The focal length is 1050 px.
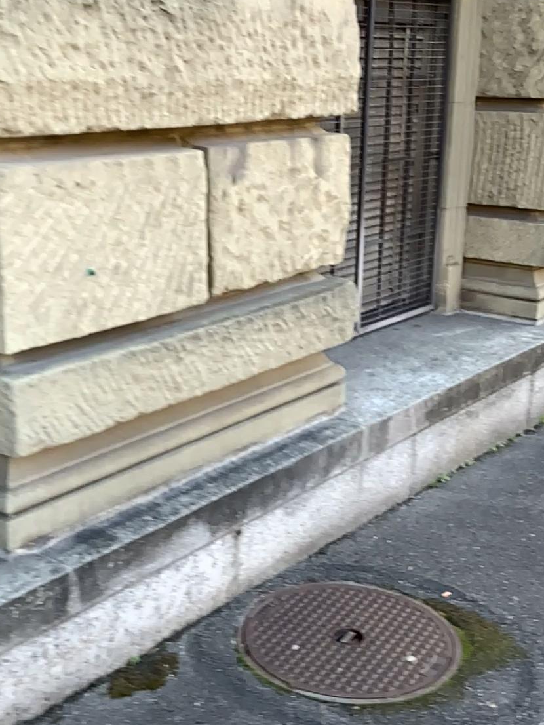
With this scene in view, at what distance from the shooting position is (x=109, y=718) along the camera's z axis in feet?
8.54

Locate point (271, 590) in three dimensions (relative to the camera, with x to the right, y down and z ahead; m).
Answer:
(0.00, 0.72, 3.32)

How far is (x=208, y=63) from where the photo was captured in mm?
2900

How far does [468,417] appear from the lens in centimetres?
449

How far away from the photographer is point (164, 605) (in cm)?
304

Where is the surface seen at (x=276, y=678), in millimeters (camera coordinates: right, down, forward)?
(13, 844, 2806)

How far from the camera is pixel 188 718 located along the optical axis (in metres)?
2.63

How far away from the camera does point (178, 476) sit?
10.4 ft

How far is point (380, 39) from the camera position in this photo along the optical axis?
15.7ft

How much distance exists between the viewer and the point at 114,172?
8.88ft

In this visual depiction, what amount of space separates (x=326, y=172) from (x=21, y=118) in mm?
1369

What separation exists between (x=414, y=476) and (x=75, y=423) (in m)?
1.72

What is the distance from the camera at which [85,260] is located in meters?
2.70

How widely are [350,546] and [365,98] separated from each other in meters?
2.20

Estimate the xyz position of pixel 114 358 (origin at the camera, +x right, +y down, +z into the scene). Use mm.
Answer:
(-426, -9, 2830)
